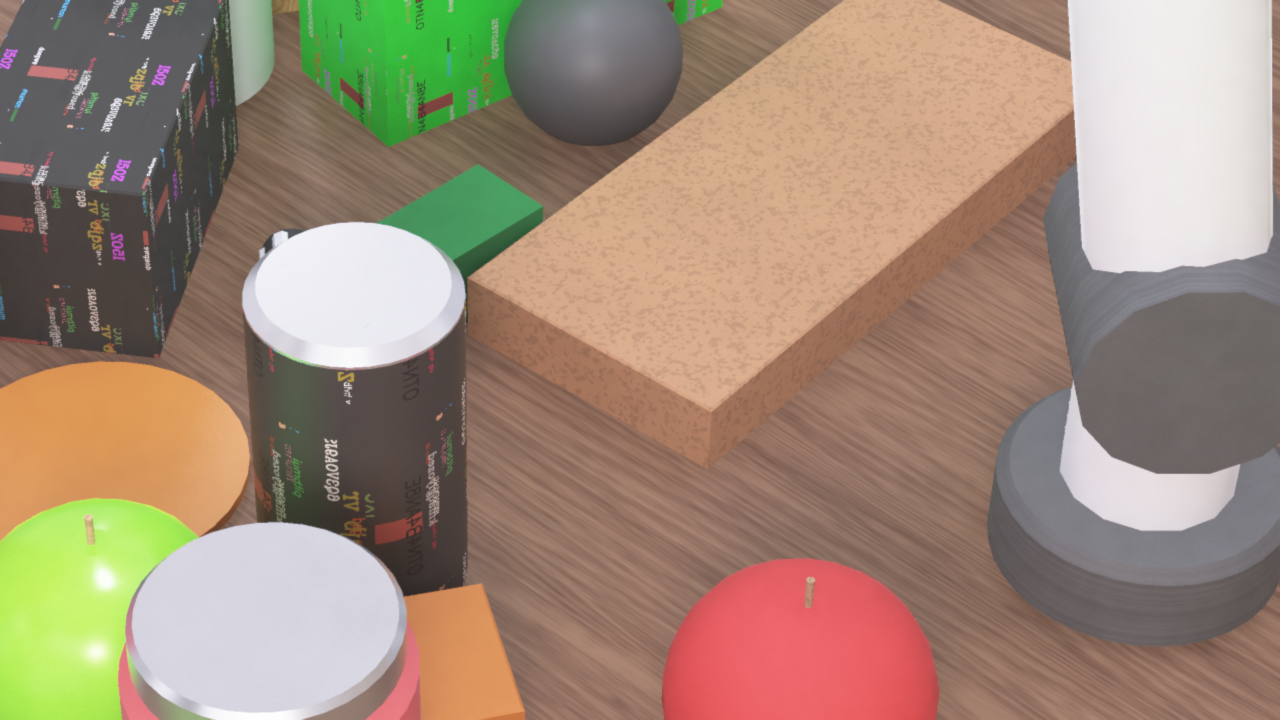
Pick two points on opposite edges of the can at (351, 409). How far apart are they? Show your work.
Real span: about 6.5 cm
Endpoints: (249, 410), (466, 408)
Apparent span = sqrt((466 - 249)^2 + (410 - 408)^2) = 217 px
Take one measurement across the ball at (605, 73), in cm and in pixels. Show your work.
Real span: about 6.4 cm
Endpoints: (505, 73), (681, 73)
Apparent span = 681 - 505 = 176 px
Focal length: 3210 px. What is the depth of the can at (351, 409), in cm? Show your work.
Depth = focal length * real span / apparent span = 3210 * 6.5 / 217 = 96.2 cm
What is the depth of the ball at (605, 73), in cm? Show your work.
Depth = focal length * real span / apparent span = 3210 * 6.4 / 176 = 116.7 cm
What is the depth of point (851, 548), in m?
1.04
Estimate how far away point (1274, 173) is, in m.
1.20
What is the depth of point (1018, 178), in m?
1.17
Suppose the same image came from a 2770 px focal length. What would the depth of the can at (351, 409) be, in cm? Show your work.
Depth = focal length * real span / apparent span = 2770 * 6.5 / 217 = 83.0 cm
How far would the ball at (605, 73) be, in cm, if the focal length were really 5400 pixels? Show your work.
Depth = focal length * real span / apparent span = 5400 * 6.4 / 176 = 196.4 cm
